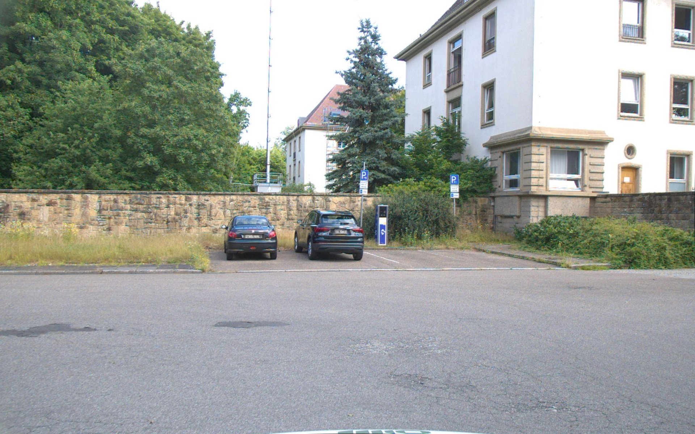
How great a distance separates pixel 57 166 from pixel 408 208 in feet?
63.3

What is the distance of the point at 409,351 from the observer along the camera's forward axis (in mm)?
6352

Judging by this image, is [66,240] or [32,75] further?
[32,75]

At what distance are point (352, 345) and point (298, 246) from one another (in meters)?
15.6

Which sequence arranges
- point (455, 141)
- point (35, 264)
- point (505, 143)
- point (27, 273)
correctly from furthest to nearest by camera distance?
point (455, 141)
point (505, 143)
point (35, 264)
point (27, 273)

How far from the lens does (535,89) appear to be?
26.4 meters

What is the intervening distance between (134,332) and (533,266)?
14.3m

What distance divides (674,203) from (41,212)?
25.3 meters

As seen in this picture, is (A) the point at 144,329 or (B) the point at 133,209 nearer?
(A) the point at 144,329

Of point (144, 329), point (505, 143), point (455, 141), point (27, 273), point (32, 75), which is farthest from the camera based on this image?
point (32, 75)

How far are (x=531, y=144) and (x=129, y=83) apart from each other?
24685mm

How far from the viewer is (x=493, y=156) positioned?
2981cm

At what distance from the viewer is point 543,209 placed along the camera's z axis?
26.5 metres

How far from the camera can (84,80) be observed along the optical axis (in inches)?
1609

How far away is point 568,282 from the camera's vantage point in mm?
12711

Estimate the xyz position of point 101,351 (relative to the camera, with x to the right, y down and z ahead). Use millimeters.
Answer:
(-2579, 1346, 5981)

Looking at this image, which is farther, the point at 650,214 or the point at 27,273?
the point at 650,214

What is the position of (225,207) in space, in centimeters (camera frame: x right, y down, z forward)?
(-566, -28, 2597)

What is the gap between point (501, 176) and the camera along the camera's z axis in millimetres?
29028

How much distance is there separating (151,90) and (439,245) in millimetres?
20195

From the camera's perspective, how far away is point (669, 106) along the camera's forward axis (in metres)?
28.3

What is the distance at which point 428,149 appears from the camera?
3030cm

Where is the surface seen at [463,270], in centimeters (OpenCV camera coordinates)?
(310, 153, 1643)
